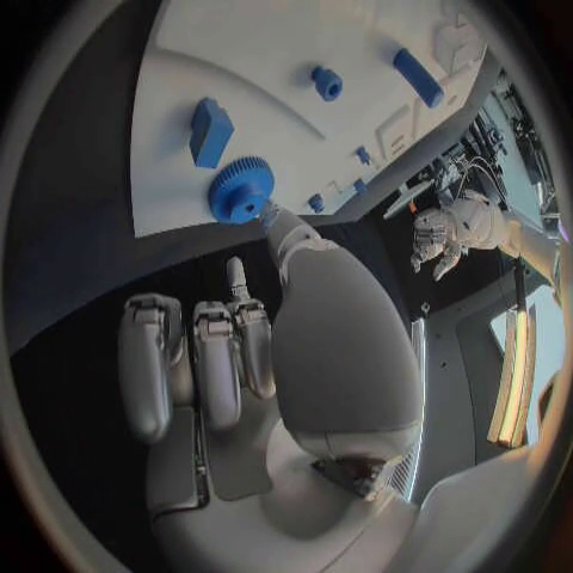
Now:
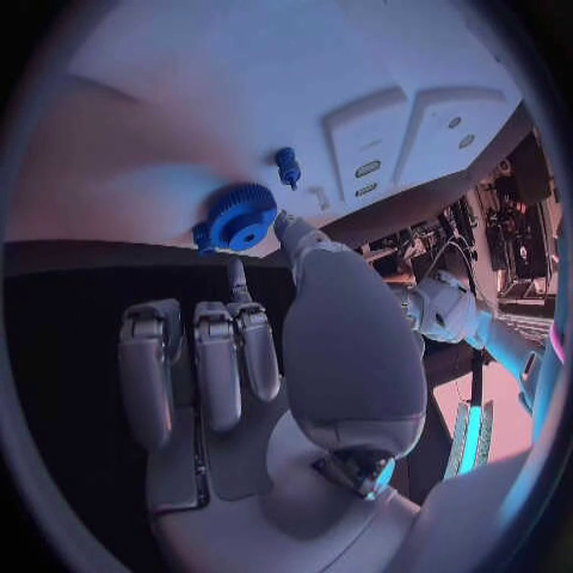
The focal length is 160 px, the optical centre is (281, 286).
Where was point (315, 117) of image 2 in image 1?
[373, 131]
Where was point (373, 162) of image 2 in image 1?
[399, 137]
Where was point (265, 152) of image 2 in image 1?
[353, 151]
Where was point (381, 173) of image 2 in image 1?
[405, 138]
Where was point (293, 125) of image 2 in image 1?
[365, 137]
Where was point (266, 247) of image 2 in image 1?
[338, 204]
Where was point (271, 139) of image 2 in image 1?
[356, 145]
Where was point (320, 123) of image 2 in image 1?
[375, 132]
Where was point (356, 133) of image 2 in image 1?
[391, 131]
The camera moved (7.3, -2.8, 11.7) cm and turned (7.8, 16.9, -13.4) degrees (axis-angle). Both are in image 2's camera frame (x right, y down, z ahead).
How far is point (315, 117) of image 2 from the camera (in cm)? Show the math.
In image 1: (373, 131)
Lens distortion: too large to triangulate
Depth by eye ≈ 6.8 cm
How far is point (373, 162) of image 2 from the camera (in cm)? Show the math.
In image 1: (399, 137)
Lens distortion: too large to triangulate
Depth by eye ≈ 10.4 cm
